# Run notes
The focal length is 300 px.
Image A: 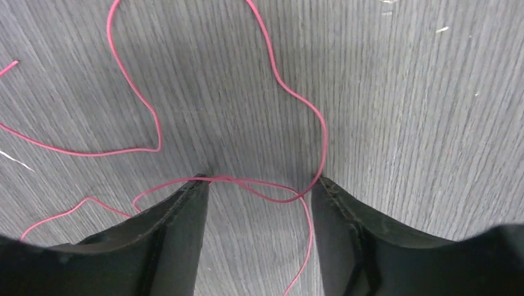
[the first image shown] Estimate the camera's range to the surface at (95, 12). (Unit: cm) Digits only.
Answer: 11.0
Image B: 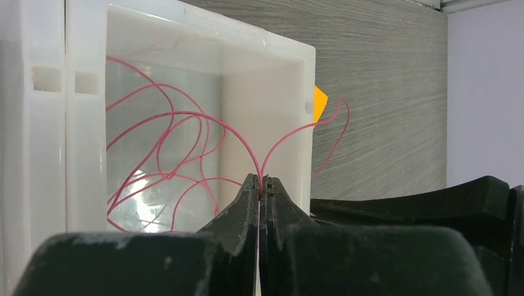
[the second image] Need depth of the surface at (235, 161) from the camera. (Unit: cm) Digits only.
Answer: 21.0
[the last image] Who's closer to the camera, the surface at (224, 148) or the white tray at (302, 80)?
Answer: white tray at (302, 80)
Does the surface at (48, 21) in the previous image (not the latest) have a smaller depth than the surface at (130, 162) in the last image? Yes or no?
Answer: yes
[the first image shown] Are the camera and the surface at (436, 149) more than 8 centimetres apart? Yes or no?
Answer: yes
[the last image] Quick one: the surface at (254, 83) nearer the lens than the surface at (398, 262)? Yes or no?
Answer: no
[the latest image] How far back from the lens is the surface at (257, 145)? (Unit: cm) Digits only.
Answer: 19.2
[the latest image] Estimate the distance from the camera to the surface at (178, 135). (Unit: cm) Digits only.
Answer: 19.8
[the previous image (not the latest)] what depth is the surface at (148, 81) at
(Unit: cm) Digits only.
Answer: 12.4
